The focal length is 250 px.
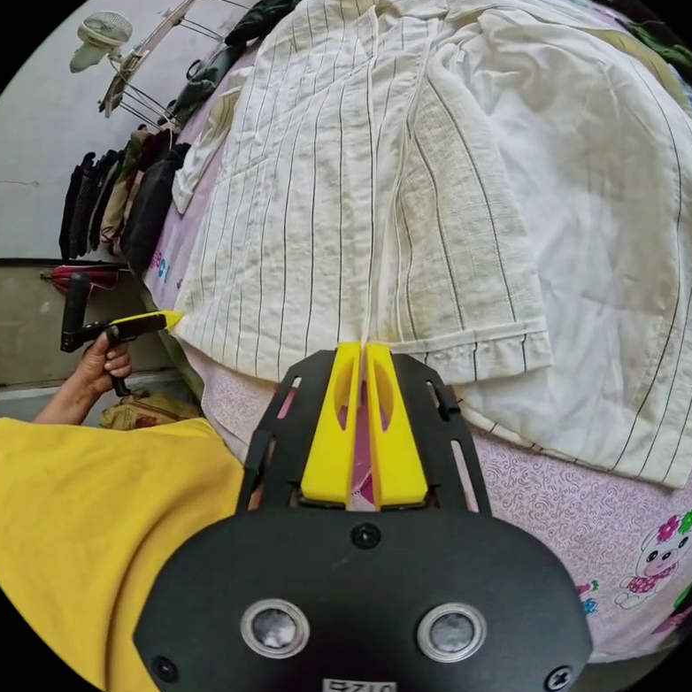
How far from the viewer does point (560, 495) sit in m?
0.106

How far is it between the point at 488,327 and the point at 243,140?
39.1 centimetres

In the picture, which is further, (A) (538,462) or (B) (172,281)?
(B) (172,281)

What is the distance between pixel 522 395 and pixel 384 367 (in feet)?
0.297

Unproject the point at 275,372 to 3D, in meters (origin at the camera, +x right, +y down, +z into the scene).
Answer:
(-0.062, 0.023, 0.212)

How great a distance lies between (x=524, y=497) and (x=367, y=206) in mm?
234

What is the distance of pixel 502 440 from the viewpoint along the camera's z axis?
131mm

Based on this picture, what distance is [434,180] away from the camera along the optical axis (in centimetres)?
13.5

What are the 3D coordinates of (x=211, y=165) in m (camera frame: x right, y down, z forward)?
(-0.254, -0.329, 0.348)

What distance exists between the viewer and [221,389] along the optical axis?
0.955 ft

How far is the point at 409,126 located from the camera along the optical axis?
0.140 m

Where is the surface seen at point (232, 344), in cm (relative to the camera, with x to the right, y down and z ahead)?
(-12.1, -0.1, 25.0)

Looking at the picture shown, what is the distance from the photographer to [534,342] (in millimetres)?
108

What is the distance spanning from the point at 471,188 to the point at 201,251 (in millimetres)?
338

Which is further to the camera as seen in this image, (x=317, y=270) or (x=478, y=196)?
(x=317, y=270)

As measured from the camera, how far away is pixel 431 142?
0.131 m

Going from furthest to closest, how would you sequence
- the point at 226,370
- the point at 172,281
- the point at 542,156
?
the point at 172,281, the point at 226,370, the point at 542,156

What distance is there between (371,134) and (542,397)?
9.15 inches

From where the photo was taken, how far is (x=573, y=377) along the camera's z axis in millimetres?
107

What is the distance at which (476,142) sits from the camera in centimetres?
11.5

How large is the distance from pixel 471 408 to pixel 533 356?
0.048 m

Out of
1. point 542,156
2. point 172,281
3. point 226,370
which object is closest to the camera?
point 542,156

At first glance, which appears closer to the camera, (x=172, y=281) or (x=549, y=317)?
(x=549, y=317)
